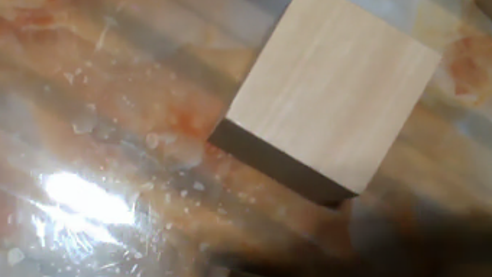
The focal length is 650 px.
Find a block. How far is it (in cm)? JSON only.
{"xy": [330, 90], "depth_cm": 24.2}
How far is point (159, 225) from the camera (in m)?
0.298
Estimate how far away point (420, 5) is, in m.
0.303
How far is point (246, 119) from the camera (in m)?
0.241
